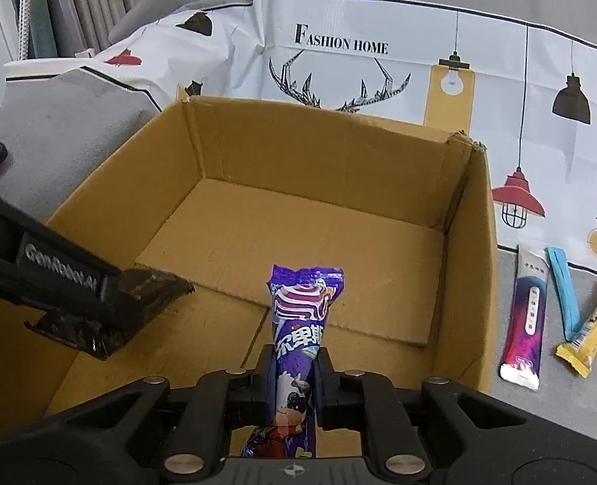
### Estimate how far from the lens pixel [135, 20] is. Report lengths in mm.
555 millimetres.

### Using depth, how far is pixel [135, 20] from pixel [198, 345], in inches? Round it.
I'd say 24 inches.

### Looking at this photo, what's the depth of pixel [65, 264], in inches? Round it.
The camera is 4 inches from pixel [65, 264].

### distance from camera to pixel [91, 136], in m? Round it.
0.30 metres or so.

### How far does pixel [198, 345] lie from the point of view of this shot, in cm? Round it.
About 27 centimetres.

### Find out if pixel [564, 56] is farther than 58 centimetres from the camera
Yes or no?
No

